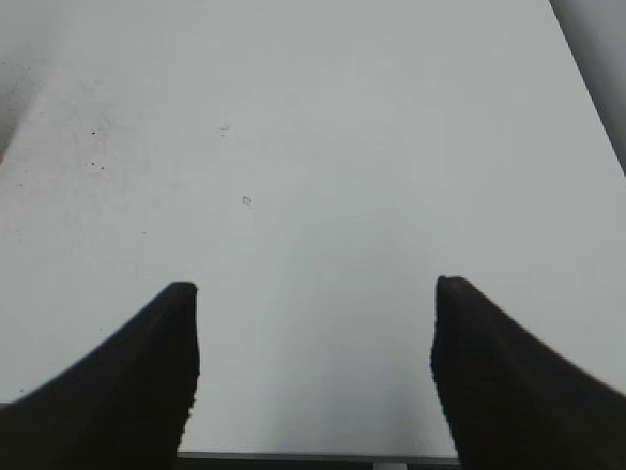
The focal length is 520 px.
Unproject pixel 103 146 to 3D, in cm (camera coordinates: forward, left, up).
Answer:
(44.1, 17.5, 7.4)

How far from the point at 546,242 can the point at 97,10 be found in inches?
19.42

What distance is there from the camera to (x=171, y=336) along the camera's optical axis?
10.0 cm

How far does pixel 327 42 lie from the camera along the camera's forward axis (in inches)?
20.78

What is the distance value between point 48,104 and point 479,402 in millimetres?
480

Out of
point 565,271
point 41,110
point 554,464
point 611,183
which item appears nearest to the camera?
point 554,464

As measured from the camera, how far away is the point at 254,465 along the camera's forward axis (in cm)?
31.3

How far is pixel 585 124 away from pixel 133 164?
1.298 feet

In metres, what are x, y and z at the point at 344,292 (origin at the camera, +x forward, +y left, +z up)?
(0.368, -0.022, -0.040)

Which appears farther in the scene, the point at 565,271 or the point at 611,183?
the point at 611,183

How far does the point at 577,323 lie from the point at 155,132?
36.0 cm

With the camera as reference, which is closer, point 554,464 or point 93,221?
point 554,464

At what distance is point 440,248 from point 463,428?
29.4 centimetres

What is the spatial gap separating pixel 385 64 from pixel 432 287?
9.75 inches

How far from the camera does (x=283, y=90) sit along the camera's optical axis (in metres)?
0.486

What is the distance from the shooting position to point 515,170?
1.425 ft

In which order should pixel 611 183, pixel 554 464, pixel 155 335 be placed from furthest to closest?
1. pixel 611 183
2. pixel 155 335
3. pixel 554 464

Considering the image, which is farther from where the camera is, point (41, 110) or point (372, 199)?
point (41, 110)

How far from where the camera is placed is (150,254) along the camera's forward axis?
383 millimetres

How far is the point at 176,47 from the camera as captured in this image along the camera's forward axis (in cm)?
51.8

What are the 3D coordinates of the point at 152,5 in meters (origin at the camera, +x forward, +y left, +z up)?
(0.556, 0.171, 0.244)

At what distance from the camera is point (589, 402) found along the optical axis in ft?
0.239

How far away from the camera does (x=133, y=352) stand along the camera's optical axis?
8.9 cm
